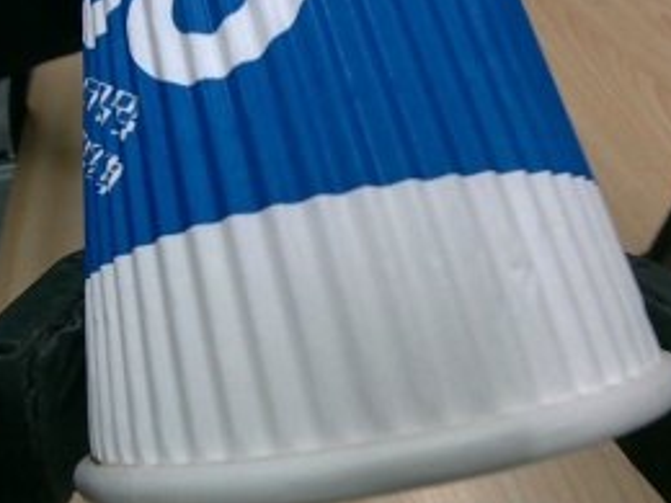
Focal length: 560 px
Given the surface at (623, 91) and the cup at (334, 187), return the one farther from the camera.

That would be the surface at (623, 91).

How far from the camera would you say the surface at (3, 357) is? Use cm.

I'd say 6.0 centimetres.

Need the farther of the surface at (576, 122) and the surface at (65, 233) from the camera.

My answer is the surface at (576, 122).

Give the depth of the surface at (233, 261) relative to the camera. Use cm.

Approximately 5.2 centimetres.

